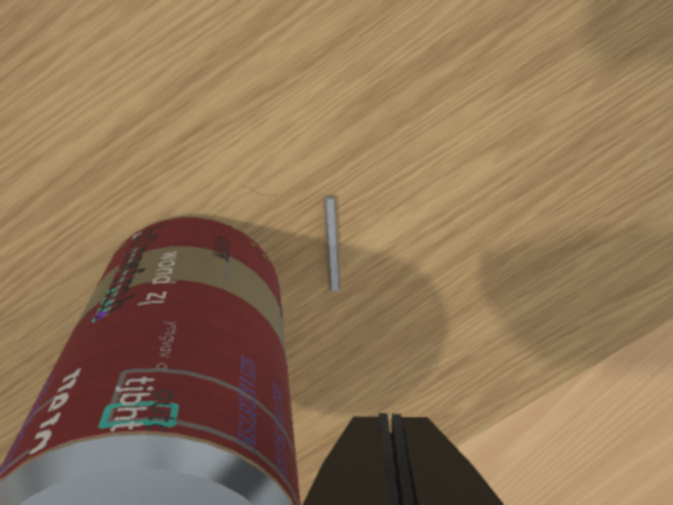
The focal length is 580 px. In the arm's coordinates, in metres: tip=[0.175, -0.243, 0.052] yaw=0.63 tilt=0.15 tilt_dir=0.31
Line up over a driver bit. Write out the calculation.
Driver bit: at (331, 242)
Spot straight below the gripper: (324, 228)
Offset right in the picture ≈ 0.002 m
Offset up in the picture ≈ -0.004 m
Picture right, in the arm's axes = (cos(yaw), sin(yaw)) = (cos(0.63), sin(0.63)) = (0.808, 0.589)
Picture up, in the arm's axes = (-sin(yaw), cos(yaw)) = (-0.589, 0.808)
Move = offset right × picture right + offset up × picture up = 0.002 × (0.808, 0.589) + (-0.004) × (-0.589, 0.808) = (0.004, -0.002) m
Goal = tip + move = (0.175, -0.243) + (0.004, -0.002) = (0.179, -0.245) m
Length of the move = √(0.004² + (-0.002)²) = 0.004 m
Lined up already (within 0.02 m)? 0.004 < 0.02, so yes
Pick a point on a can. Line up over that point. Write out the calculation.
Can: at (167, 383)
Spot straight below the gripper: (324, 228)
Offset right in the picture ≈ -0.045 m
Offset up in the picture ≈ 0.008 m, after correcting for the viewing angle (in raw pixels, the point is below the landing spot)
Picture right, in the arm's axes = (cos(yaw), sin(yaw)) = (cos(0.63), sin(0.63)) = (0.808, 0.589)
Picture up, in the arm's axes = (-sin(yaw), cos(yaw)) = (-0.589, 0.808)
Move = offset right × picture right + offset up × picture up = -0.045 × (0.808, 0.589) + 0.008 × (-0.589, 0.808) = (-0.041, -0.020) m
Goal = tip + move = (0.175, -0.243) + (-0.041, -0.020) = (0.134, -0.263) m
Length of the move = √((-0.041)² + (-0.020)²) = 0.046 m
Lined up already (within 0.02 m)? 0.046 ≥ 0.02, so no
